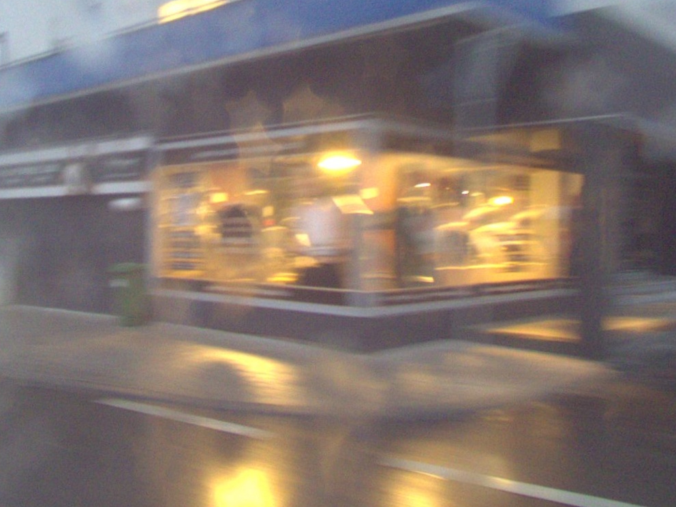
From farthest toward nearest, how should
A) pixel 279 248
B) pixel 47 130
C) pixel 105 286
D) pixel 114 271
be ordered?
1. pixel 47 130
2. pixel 105 286
3. pixel 114 271
4. pixel 279 248

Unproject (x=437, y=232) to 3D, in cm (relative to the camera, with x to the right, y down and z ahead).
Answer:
(133, -29, 972)

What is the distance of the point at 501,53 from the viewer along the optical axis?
734cm

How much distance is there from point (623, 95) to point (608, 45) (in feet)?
2.16

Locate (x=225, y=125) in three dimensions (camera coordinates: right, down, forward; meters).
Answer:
(-1.64, -1.82, 9.79)

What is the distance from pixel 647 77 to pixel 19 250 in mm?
11271

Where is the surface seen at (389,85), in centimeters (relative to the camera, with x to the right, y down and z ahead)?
(64, -208, 883)

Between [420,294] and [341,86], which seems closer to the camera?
[341,86]

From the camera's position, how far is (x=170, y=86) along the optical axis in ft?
34.1

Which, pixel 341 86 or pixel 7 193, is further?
pixel 7 193

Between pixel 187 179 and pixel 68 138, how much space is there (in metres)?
3.29

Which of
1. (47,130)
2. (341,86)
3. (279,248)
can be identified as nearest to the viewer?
(341,86)

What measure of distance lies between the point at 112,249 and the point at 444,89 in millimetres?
6045

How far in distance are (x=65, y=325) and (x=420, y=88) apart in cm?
635

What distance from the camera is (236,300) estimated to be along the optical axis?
9768mm

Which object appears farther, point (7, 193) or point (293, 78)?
point (7, 193)

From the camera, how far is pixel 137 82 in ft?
33.8

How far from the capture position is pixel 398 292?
9130 mm

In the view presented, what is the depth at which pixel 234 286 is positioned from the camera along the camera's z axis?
9898 mm

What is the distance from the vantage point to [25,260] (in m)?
12.9

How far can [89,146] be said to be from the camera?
1155cm

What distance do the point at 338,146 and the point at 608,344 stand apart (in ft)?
13.3

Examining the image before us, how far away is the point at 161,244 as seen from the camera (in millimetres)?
10730
